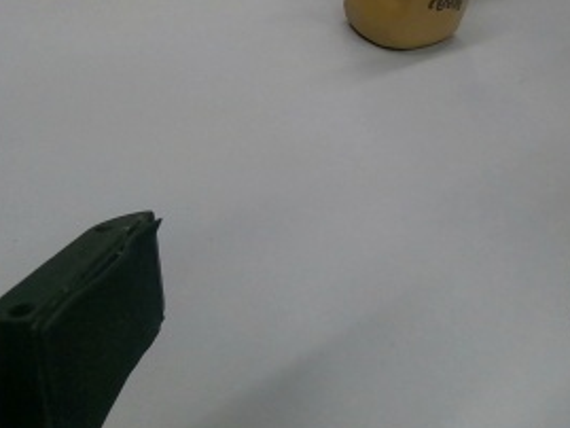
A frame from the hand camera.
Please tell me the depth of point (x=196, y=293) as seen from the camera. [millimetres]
167 millimetres
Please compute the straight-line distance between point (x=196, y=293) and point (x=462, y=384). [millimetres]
96 millimetres
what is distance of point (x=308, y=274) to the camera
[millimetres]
175 millimetres
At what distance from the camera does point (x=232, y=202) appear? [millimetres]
198 millimetres
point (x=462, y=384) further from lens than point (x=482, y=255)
no
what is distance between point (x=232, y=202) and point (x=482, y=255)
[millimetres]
107 millimetres
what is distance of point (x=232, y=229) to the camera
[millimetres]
188 millimetres
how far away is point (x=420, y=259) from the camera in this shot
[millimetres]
182 millimetres
